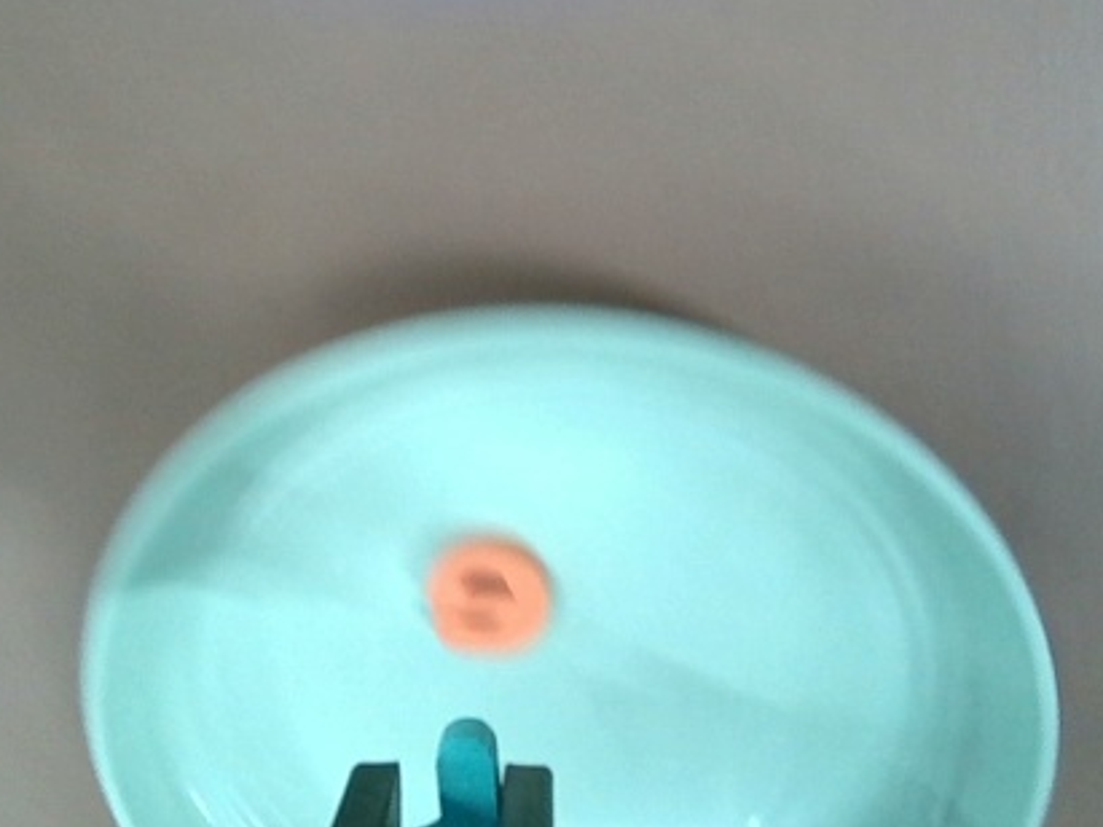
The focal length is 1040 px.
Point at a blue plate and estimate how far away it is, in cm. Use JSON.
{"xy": [782, 688], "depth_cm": 22.6}
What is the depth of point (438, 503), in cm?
21.3
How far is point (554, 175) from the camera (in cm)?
18.9
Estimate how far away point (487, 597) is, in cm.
21.8
